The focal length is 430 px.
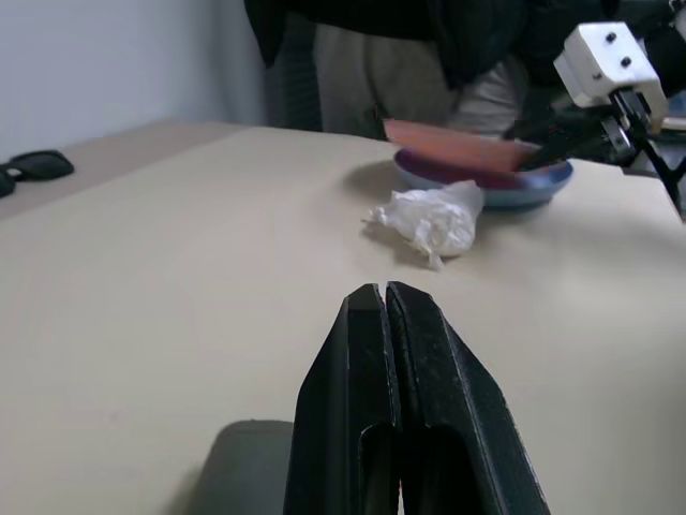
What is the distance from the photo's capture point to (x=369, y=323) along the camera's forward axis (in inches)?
2.95

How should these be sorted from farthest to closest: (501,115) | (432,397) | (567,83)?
(501,115)
(567,83)
(432,397)

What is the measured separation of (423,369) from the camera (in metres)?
0.065

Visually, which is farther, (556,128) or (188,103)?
(188,103)

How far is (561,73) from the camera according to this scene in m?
0.294

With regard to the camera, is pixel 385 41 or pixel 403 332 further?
pixel 385 41

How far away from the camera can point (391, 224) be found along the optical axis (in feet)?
1.129

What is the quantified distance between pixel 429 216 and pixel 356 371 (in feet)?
0.882

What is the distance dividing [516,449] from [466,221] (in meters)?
0.283

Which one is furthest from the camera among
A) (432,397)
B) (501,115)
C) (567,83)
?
(501,115)

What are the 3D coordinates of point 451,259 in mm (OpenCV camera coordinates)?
(85, 0, 330)

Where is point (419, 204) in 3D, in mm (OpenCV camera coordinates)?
(59, -43, 329)

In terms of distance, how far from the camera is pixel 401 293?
0.083m

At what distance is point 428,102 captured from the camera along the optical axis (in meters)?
0.830

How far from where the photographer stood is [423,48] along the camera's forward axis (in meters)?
0.801

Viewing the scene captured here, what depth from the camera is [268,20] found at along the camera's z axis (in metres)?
0.873

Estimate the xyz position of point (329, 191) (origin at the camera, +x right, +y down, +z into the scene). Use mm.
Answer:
(-14, -72, 454)

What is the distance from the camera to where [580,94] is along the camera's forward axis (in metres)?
0.283

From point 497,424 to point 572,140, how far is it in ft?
1.026

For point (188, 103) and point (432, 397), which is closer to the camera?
point (432, 397)

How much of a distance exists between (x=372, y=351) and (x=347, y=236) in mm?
298

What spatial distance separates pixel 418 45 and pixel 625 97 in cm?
61.0

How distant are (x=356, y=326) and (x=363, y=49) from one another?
2.815ft
